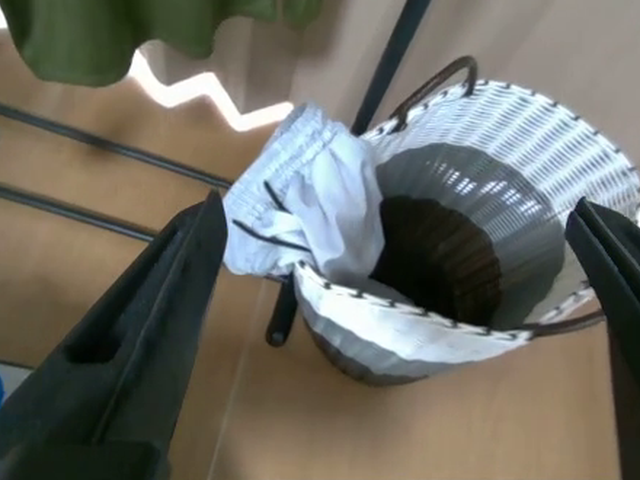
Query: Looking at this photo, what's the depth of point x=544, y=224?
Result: Point x=544, y=224 sits about 794mm away.
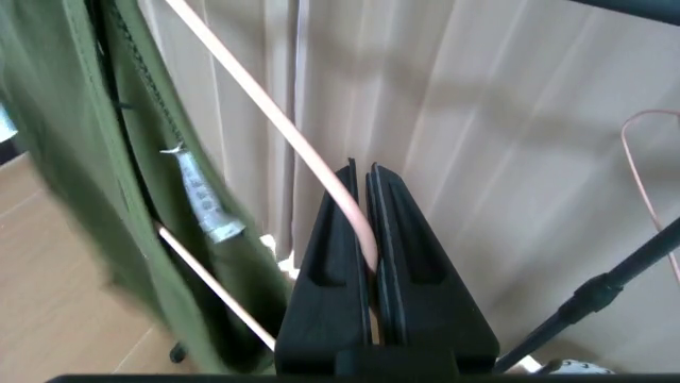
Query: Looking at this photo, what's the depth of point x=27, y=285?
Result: Point x=27, y=285 sits about 1063mm away.
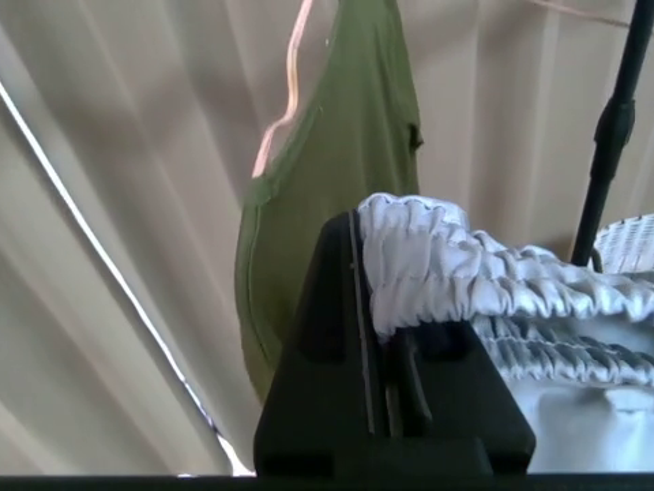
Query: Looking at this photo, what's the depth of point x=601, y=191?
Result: Point x=601, y=191 sits about 491mm away.
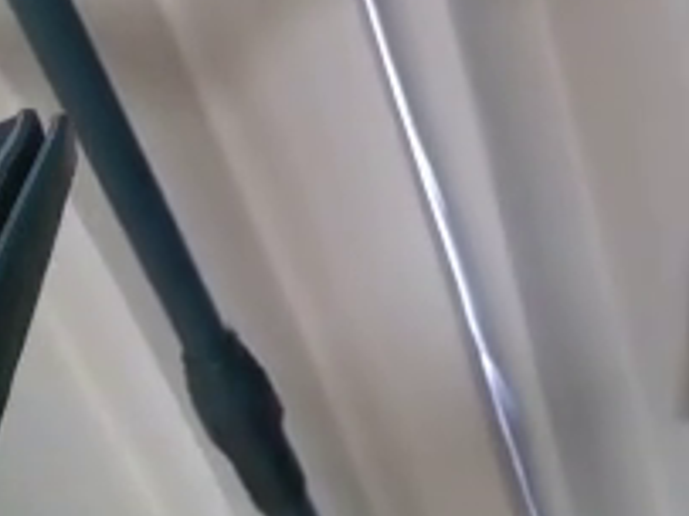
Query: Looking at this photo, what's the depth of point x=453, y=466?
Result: Point x=453, y=466 sits about 779mm away.
